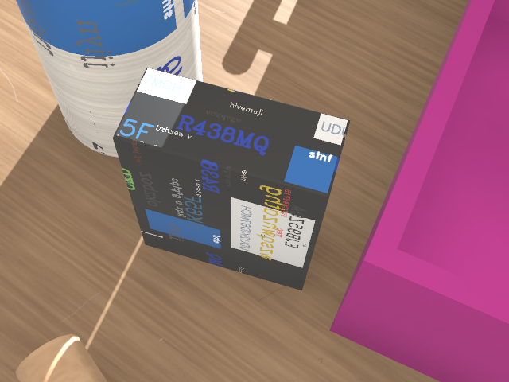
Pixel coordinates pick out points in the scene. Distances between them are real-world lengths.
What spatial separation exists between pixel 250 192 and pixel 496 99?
166 millimetres

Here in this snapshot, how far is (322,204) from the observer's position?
7.58 inches

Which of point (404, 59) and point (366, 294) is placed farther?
point (404, 59)

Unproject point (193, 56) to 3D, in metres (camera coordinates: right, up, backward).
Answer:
(-0.025, 0.054, -0.257)

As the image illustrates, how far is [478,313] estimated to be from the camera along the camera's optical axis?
18.3 cm

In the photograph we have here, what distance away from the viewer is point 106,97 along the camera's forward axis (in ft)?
0.801

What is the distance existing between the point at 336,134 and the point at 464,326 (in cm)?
7.1

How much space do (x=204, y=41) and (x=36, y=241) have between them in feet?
0.427

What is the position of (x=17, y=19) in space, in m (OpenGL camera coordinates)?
(-0.122, 0.088, -0.326)

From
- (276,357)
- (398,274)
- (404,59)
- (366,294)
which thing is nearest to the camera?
(398,274)

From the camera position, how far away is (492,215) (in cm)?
27.7

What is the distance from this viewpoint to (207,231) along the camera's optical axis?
237 millimetres

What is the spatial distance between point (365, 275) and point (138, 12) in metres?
0.113

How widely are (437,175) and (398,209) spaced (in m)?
0.098

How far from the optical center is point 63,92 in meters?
0.253

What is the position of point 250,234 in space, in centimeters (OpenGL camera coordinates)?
(-0.1, -1.6, -22.7)

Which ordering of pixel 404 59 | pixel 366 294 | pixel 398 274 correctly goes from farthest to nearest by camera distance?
pixel 404 59 → pixel 366 294 → pixel 398 274

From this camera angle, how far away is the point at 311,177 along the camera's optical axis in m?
0.190

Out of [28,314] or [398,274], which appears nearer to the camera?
[398,274]

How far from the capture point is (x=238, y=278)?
263mm

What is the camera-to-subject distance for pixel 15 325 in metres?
0.251

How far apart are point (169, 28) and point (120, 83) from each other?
0.095 feet
